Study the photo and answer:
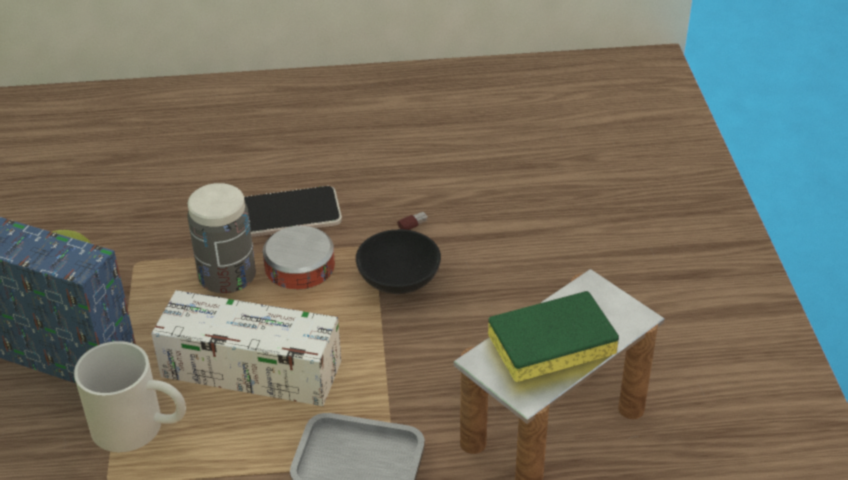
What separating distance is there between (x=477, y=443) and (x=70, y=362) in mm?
451

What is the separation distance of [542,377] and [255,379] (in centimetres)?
33.1

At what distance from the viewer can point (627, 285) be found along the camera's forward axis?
150.4 cm

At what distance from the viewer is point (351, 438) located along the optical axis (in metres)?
1.326

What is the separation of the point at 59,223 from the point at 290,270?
335 mm

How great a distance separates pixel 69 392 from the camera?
4.542ft

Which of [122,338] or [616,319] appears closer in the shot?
[616,319]

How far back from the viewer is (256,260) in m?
1.542

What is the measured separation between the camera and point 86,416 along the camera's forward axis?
1306mm

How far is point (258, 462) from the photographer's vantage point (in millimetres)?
1307

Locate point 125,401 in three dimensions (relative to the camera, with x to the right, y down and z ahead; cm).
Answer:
(-30.2, 16.3, 127.3)

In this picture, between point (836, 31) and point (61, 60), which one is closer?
point (61, 60)

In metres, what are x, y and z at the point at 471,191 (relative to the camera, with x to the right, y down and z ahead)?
(0.062, -0.063, 1.641)

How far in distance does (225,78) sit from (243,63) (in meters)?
0.035

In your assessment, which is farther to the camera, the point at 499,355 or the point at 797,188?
the point at 797,188

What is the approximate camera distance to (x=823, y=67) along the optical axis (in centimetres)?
305.2

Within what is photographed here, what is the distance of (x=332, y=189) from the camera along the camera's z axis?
1634mm
